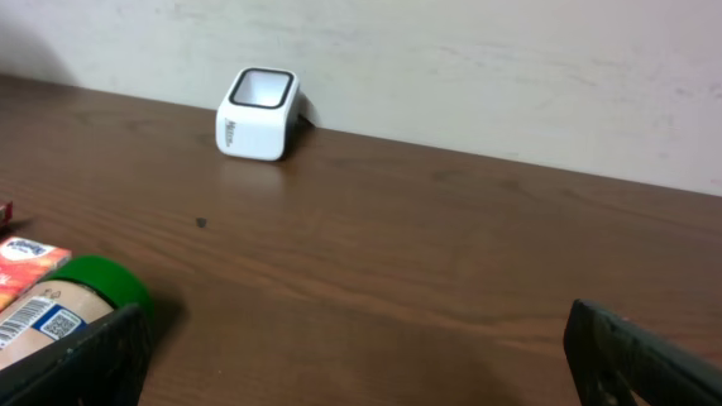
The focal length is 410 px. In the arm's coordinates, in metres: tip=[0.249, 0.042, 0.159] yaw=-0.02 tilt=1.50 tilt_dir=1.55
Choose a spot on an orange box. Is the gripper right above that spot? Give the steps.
Orange box: pixel (6, 270)
Going straight down, the gripper lands: below the image
Offset right in the image ≈ -0.238 m
Offset up in the image ≈ 0.155 m
Image right, in the arm's axes = (cos(yaw), sin(yaw)) = (cos(-0.02), sin(-0.02)) = (1.000, -0.020)
Image up, in the arm's axes = (-sin(yaw), cos(yaw)) = (0.020, 1.000)
Move = offset right × image right + offset up × image up = -0.238 × (1.000, -0.020) + 0.155 × (0.020, 1.000) = (-0.235, 0.160) m
Target = tip + move = (0.249, 0.042) + (-0.235, 0.160) = (0.014, 0.202) m
Distance to move = √((-0.235)² + 0.160²) = 0.284 m
Lined up (within 0.02 m)? 0.284 ≥ 0.02, so no
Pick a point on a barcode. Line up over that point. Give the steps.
Barcode: pixel (32, 311)
Going straight down, the gripper lands: below the image
Offset right in the image ≈ -0.163 m
Offset up in the image ≈ 0.087 m
Image right, in the arm's axes = (cos(yaw), sin(yaw)) = (cos(-0.02), sin(-0.02)) = (1.000, -0.020)
Image up, in the arm's axes = (-sin(yaw), cos(yaw)) = (0.020, 1.000)
Move = offset right × image right + offset up × image up = -0.163 × (1.000, -0.020) + 0.087 × (0.020, 1.000) = (-0.161, 0.090) m
Target = tip + move = (0.249, 0.042) + (-0.161, 0.090) = (0.088, 0.132) m
Distance to move = √((-0.161)² + 0.090²) = 0.184 m
Lined up before moving (within 0.02 m)? 0.184 ≥ 0.02, so no
